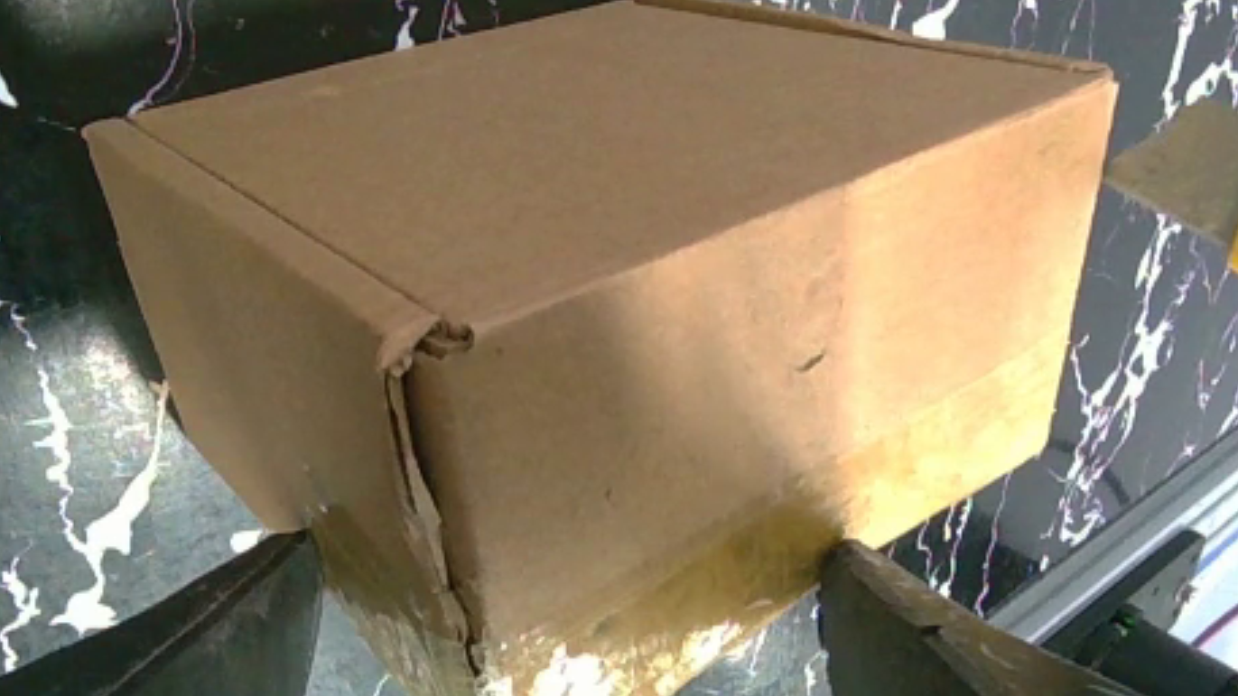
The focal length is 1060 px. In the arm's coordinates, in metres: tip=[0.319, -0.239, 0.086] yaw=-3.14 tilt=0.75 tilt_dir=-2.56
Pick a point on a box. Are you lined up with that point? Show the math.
Box: pixel (610, 307)
Where the gripper would land if lowered vertically: (561, 555)
Error right in the picture ≈ -0.014 m (measured parallel to the ground, though from here the point appears right of the landing spot)
Error up in the picture ≈ 0.049 m
Picture right, in the arm's axes = (cos(yaw), sin(yaw)) = (cos(-3.14), sin(-3.14)) = (-1.000, -0.002)
Picture up, in the arm's axes = (-sin(yaw), cos(yaw)) = (0.002, -1.000)
Move = error right × picture right + error up × picture up = -0.014 × (-1.000, -0.002) + 0.049 × (0.002, -1.000) = (0.014, -0.049) m
Target = tip + move = (0.319, -0.239) + (0.014, -0.049) = (0.333, -0.288) m
Length of the move = √(0.014² + (-0.049)²) = 0.051 m
Lined up (within 0.02 m)? 0.051 ≥ 0.02, so no
